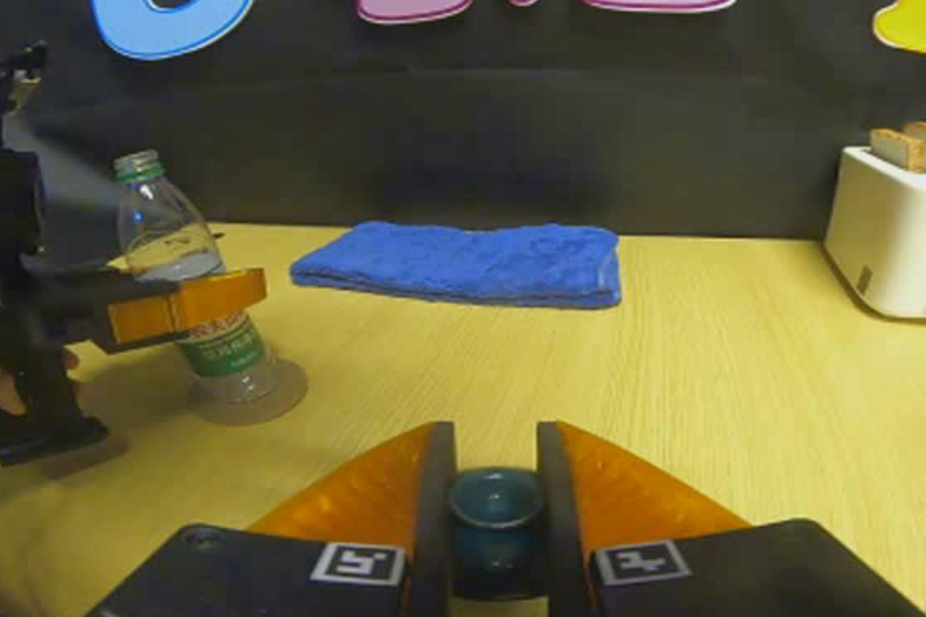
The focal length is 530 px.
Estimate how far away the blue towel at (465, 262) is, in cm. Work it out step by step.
Physical span ~ 32.6 cm
Edge pixels: (304, 257), (618, 268)
Span in the image = sqrt((618 - 304)**2 + (268 - 257)**2) = 314 px
Depth = focal length * physical span / span in the image = 530 * 32.6 / 314 = 55.0 cm
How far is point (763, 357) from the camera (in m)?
0.371
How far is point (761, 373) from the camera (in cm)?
35.1
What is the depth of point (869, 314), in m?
0.408
